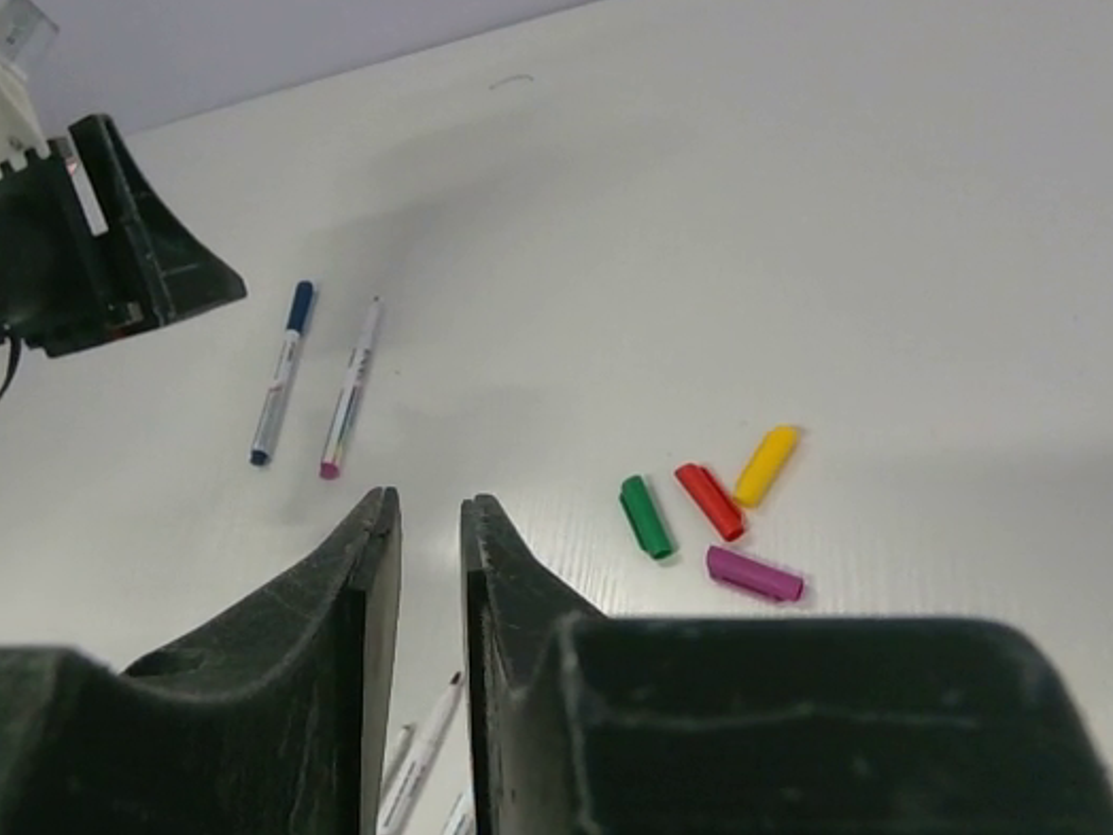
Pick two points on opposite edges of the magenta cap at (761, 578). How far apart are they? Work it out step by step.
Physical span ≈ 4.1 cm
Endpoints: (707, 559), (801, 592)
Span in the image = √((801 - 707)² + (592 - 559)²) = 100 px
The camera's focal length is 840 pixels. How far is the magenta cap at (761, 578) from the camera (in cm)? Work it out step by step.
Distance = focal length × physical span / span in the image = 840 × 4.1 / 100 = 34.4 cm
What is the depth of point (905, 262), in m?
0.411
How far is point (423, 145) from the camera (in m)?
0.629
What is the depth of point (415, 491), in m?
0.470
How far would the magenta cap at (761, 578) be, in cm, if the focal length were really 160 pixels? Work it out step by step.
Distance = focal length × physical span / span in the image = 160 × 4.1 / 100 = 6.6 cm
